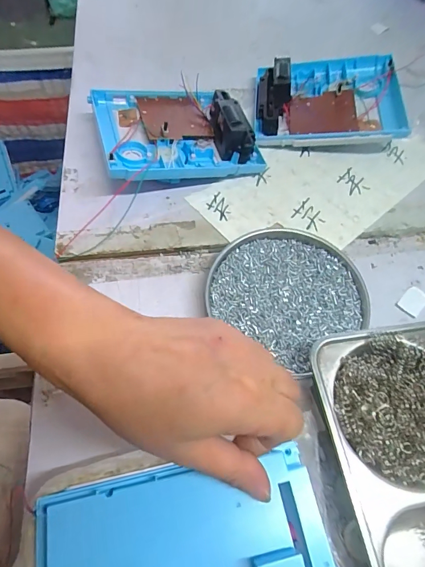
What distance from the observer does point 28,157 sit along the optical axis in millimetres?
1166

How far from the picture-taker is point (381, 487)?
0.23 m

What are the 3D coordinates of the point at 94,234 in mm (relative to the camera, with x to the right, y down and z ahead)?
(-114, -47, 346)

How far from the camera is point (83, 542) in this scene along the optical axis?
0.657ft

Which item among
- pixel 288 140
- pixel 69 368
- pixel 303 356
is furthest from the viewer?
pixel 288 140

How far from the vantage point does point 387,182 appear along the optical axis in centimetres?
39.4

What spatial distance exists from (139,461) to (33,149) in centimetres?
117.3

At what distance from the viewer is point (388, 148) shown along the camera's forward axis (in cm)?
41.9

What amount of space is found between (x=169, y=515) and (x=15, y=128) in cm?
117.9

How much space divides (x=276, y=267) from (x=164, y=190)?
0.14 meters

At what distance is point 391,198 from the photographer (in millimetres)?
384

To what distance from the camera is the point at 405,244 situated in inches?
14.36

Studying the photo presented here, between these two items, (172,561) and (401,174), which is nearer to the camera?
(172,561)

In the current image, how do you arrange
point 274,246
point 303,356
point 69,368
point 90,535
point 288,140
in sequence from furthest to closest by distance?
1. point 288,140
2. point 274,246
3. point 303,356
4. point 90,535
5. point 69,368

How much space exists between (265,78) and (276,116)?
57mm

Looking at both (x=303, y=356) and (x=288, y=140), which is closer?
(x=303, y=356)

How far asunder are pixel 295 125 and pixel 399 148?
125 mm

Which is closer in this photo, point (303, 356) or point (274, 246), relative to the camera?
point (303, 356)

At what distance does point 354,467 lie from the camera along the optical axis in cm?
24.0

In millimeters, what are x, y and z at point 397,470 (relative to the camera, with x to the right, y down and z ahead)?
(123, 124, 238)

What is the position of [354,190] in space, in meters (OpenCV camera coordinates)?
(0.152, -0.099, 0.385)

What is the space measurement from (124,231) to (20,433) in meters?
0.21

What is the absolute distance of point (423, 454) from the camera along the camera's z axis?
0.793 feet
